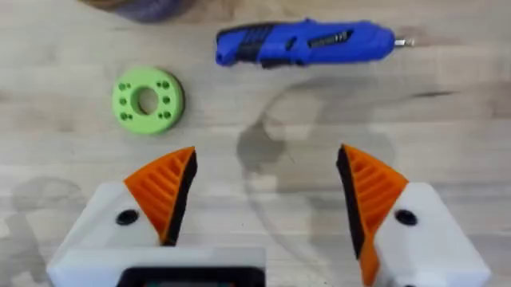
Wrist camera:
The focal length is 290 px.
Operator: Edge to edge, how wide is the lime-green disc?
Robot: About 3.6in.
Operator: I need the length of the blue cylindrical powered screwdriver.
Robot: Maybe 7.8in.
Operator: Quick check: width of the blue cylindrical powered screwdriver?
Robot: I'd put it at 1.9in.
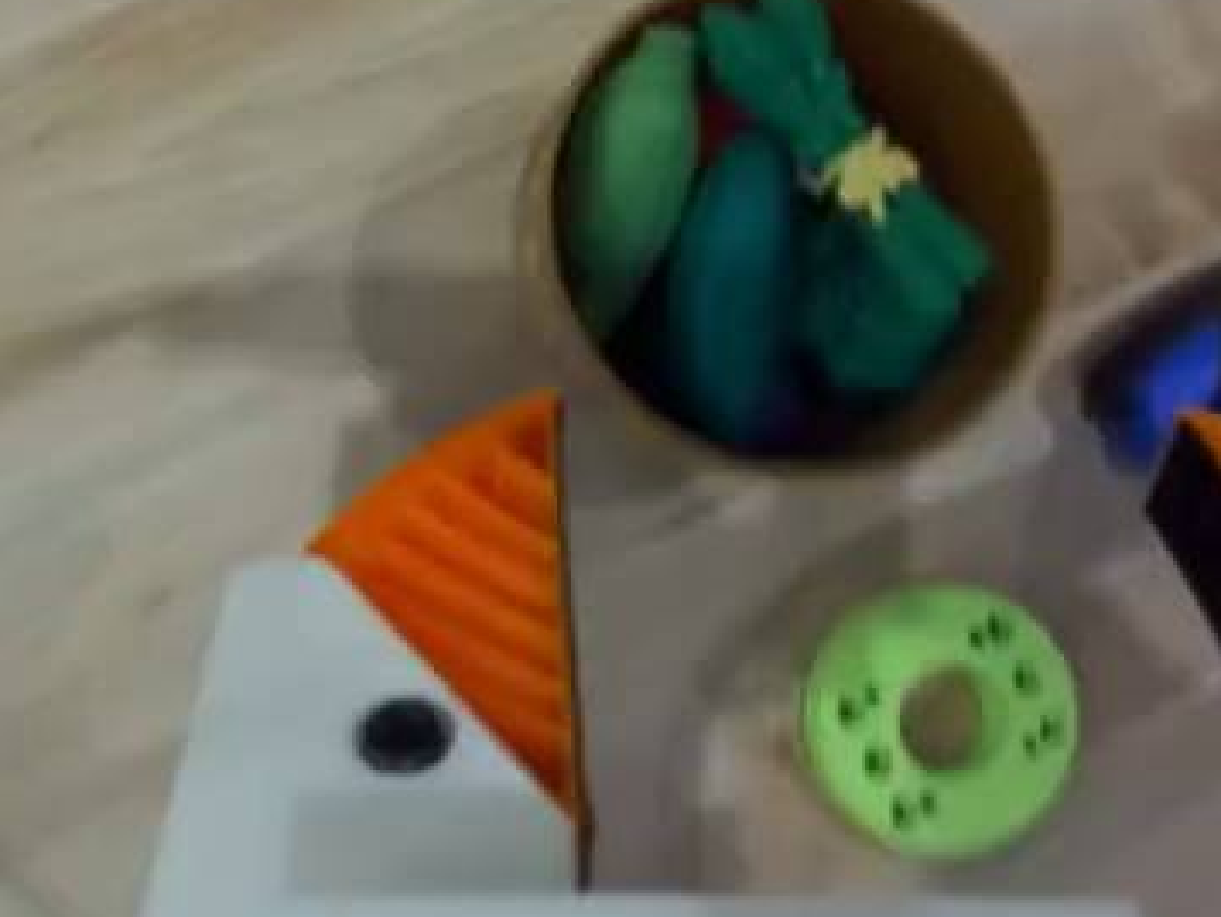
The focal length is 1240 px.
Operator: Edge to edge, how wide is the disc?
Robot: About 3.7in.
